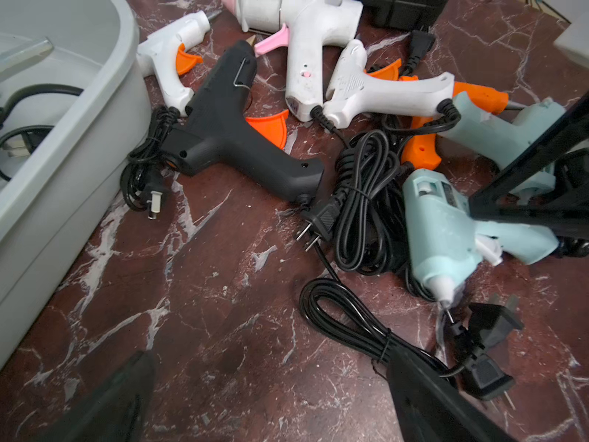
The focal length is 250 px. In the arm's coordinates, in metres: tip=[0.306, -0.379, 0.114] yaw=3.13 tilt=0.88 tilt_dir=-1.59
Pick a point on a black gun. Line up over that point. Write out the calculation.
Black gun: at (224, 130)
Spot straight below the gripper: (270, 347)
Error right in the picture ≈ -0.040 m
Error up in the picture ≈ 0.159 m
Picture right, in the arm's axes = (cos(yaw), sin(yaw)) = (cos(3.13), sin(3.13)) = (-1.000, 0.012)
Picture up, in the arm's axes = (-sin(yaw), cos(yaw)) = (-0.012, -1.000)
Move = error right * picture right + error up * picture up = -0.040 * (-1.000, 0.012) + 0.159 * (-0.012, -1.000) = (0.038, -0.159) m
New position = tip + move = (0.306, -0.379) + (0.038, -0.159) = (0.344, -0.538) m
Length of the move = sqrt(0.038^2 + (-0.159)^2) = 0.163 m
Lined up before the move (within 0.02 m)? 0.163 >= 0.02, so no
